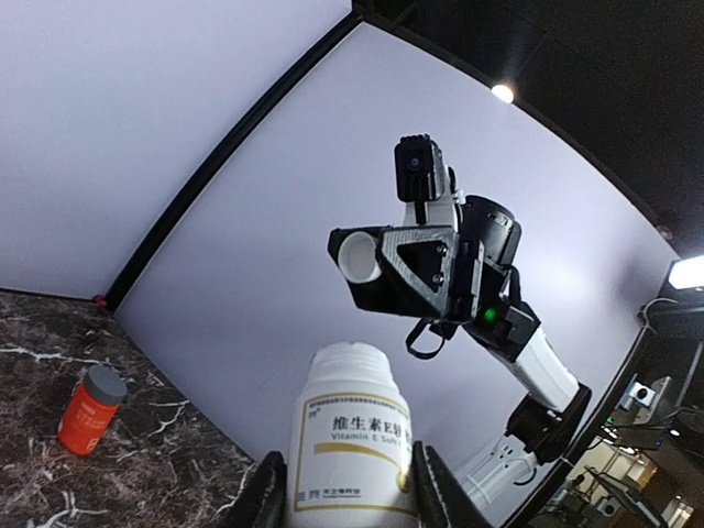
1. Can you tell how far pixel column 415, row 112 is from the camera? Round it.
Measured from the camera, pixel column 415, row 112 is 78 centimeters away.
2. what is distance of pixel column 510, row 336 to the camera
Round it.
The camera depth at pixel column 510, row 336 is 35 centimeters.
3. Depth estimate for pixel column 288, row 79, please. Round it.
From the viewpoint of this photo, pixel column 288, row 79 is 81 centimeters away.
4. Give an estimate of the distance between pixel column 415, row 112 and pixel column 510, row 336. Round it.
The segment joining pixel column 415, row 112 and pixel column 510, row 336 has a length of 60 centimeters.
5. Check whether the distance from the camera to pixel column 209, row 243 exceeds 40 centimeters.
yes
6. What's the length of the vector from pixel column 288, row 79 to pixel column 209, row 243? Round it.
The estimated distance from pixel column 209, row 243 to pixel column 288, row 79 is 42 centimeters.
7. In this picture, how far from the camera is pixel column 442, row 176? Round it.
The image puts pixel column 442, row 176 at a depth of 29 centimeters.
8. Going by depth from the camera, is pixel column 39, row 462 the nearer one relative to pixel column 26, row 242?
yes
